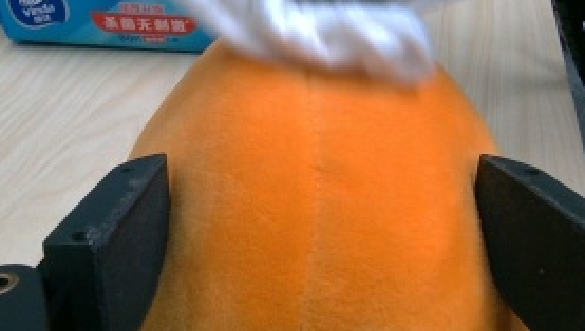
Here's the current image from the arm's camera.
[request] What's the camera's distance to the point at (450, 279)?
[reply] 7.9 centimeters
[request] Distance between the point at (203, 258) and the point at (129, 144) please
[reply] 16.8 centimeters
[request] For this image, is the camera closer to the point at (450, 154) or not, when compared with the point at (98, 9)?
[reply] yep
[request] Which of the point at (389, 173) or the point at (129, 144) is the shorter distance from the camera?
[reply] the point at (389, 173)
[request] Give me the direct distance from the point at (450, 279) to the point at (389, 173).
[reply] 2.1 centimeters
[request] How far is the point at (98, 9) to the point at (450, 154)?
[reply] 23.5 centimeters
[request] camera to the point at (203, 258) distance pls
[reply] 7.9 centimeters
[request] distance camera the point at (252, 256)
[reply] 7.6 centimeters
